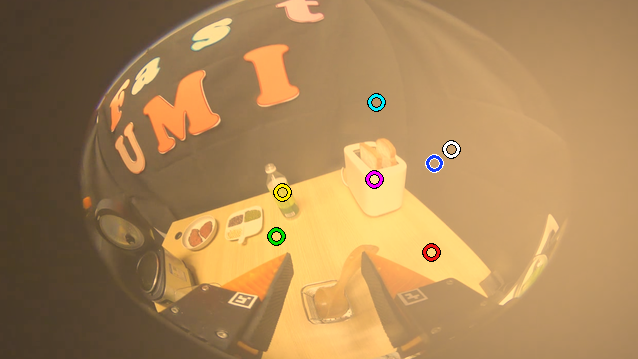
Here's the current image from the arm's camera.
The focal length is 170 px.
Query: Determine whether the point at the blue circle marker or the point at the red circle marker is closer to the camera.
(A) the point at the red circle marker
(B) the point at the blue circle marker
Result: A
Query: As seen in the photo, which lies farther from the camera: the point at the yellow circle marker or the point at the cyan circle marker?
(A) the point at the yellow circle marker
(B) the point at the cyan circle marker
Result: B
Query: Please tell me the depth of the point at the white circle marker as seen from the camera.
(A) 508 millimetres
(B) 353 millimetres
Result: A
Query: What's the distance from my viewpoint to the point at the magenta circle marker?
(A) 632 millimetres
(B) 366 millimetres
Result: B
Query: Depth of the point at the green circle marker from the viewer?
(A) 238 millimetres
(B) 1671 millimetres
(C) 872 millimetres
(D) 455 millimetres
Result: D
